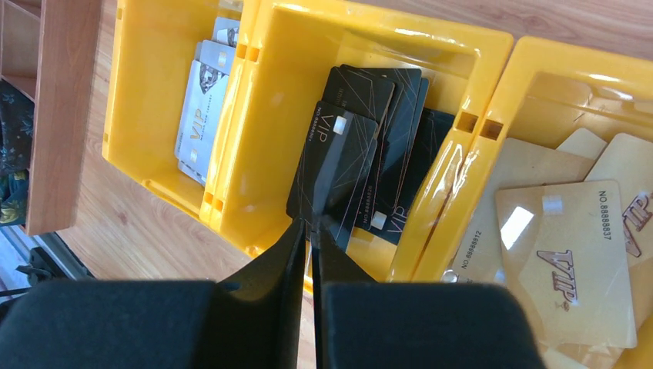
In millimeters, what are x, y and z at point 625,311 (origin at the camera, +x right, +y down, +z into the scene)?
(150, 64, 163)

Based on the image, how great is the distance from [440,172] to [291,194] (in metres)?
0.132

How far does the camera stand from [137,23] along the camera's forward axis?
225 millimetres

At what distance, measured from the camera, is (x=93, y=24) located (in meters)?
0.357

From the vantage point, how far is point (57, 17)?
1.079 ft

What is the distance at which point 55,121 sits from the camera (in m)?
0.369

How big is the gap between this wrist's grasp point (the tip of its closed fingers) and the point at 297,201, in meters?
0.097

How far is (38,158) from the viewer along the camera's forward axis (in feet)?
1.220

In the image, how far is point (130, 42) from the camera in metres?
0.227

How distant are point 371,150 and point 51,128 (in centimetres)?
37.6

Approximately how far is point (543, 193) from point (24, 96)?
49.2 cm

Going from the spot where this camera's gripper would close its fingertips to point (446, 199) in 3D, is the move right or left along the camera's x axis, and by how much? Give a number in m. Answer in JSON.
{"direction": "right", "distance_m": 0.057}

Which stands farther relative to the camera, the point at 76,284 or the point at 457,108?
the point at 457,108

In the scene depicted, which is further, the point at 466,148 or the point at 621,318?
the point at 621,318

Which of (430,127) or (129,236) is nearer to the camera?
(430,127)

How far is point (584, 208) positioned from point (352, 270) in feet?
0.482

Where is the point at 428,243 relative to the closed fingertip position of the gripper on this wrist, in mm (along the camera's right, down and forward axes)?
(52, 7, -5)

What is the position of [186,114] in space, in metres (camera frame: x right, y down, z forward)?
(-0.115, -0.058, 0.278)

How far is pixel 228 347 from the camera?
49 millimetres

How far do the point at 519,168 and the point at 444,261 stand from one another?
0.260ft

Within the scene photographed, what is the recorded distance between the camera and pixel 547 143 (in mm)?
177

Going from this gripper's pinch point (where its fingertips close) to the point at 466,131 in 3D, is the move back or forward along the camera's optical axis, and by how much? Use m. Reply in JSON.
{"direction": "back", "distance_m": 0.018}

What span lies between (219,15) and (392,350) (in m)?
0.282

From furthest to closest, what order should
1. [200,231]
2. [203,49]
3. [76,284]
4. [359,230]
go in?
[200,231] → [203,49] → [359,230] → [76,284]

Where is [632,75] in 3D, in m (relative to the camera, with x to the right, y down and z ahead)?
(0.099, -0.034, 0.105)

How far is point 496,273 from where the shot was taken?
0.190 m

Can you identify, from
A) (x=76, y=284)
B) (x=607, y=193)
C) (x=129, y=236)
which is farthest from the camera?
(x=129, y=236)
